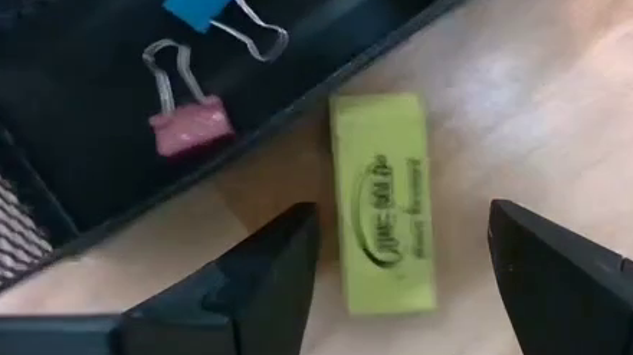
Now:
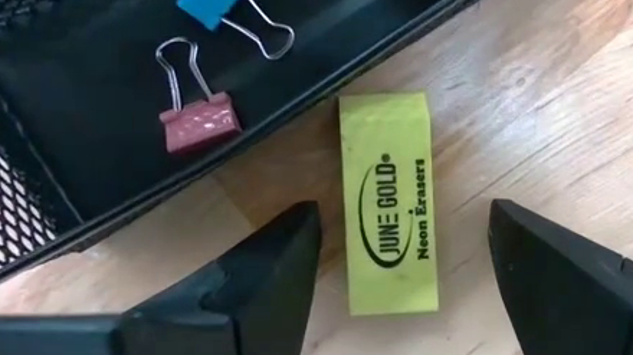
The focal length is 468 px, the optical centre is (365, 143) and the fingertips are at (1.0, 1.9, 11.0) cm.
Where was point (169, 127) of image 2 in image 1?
[159, 131]
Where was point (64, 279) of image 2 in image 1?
[60, 287]
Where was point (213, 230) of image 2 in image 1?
[205, 233]
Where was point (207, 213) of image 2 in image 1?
[204, 216]
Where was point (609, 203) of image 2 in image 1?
[603, 197]
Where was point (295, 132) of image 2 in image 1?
[289, 135]
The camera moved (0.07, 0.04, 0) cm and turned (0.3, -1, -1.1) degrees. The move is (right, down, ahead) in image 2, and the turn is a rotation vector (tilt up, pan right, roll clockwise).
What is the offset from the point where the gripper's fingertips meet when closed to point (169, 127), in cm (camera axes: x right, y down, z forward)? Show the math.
Match in image 1: (159, 131)
Lens distortion: small
Without the rotation = (159, 131) rotated by (-0.3, 1, 1.1) degrees = (169, 130)
Parallax in y = 130 - 127 = 3 px, too small to triangulate
Depth by eye ≈ 9.1 cm
Right of the camera = (x - centre x) · depth / focal length = (169 - 365) · 9.1 / 468 = -3.8 cm
Down from the camera = (y - centre y) · depth / focal length = (127 - 143) · 9.1 / 468 = -0.3 cm
From the fingertips = (right, down, depth) - fingertips = (-3.8, -0.3, 9.1) - (1.0, 1.9, 11.0) = (-4.8, -2.2, -1.9) cm
Between the fingers? no
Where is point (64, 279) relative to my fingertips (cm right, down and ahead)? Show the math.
Match in image 1: (60, 287)
Lens distortion: small
Without the rotation = (60, 287) rotated by (-0.3, 1, 1.1) degrees = (68, 282)
Parallax in x = 68 - 64 = 4 px, too small to triangulate
Depth by eye ≈ 9.8 cm
Right of the camera = (x - centre x) · depth / focal length = (64 - 365) · 9.8 / 468 = -6.3 cm
Down from the camera = (y - centre y) · depth / focal length = (279 - 143) · 9.8 / 468 = 2.8 cm
From the fingertips = (right, down, depth) - fingertips = (-6.3, 2.8, 9.8) - (1.0, 1.9, 11.0) = (-7.3, 0.9, -1.2) cm
Between the fingers? no
